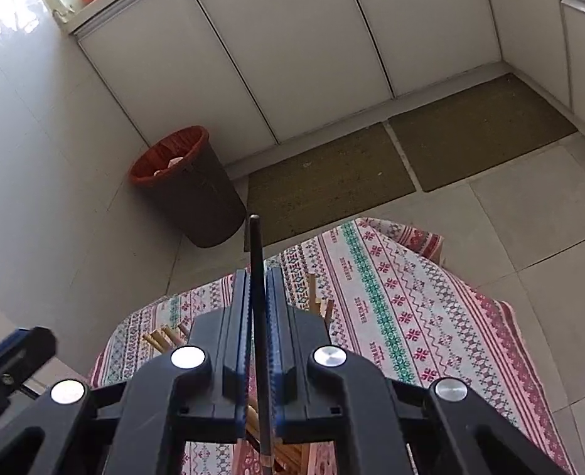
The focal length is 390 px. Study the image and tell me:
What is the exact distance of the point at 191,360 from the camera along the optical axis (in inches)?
3.08

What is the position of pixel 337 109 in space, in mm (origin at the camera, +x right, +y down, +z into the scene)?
(144, -395, 1155)

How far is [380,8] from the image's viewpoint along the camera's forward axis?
0.923 metres

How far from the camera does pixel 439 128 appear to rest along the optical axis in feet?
3.505

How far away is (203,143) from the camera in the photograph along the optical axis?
991 mm

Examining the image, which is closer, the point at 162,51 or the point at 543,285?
the point at 543,285

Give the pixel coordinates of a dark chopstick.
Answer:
(257,337)

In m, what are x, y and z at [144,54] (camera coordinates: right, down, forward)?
(-0.434, -0.533, 0.985)

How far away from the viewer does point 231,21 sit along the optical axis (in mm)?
937

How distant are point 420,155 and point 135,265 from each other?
0.845 meters

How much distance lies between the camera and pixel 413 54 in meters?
1.026

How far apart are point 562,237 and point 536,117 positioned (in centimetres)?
43.4

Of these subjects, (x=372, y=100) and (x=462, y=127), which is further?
(x=372, y=100)

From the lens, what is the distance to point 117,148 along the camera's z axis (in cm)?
103.6

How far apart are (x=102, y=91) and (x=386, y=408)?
1.223 meters

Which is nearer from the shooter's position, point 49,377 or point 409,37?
point 49,377

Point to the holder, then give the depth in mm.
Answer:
(285, 463), 324 mm

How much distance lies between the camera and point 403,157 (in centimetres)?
106.1

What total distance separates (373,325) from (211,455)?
0.839 feet
